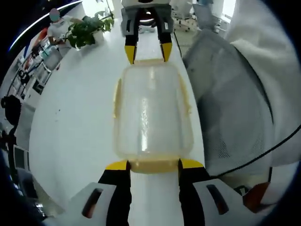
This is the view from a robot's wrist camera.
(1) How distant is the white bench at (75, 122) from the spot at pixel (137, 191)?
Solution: 31.5 centimeters.
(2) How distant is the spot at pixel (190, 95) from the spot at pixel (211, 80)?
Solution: 8.8 centimeters.
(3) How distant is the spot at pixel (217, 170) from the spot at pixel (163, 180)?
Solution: 14.1 centimeters.
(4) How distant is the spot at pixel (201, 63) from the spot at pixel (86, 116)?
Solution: 44.1 centimeters.
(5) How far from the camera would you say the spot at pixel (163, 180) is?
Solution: 20.6 centimeters.
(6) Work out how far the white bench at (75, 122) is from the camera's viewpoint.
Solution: 29.1 centimeters.
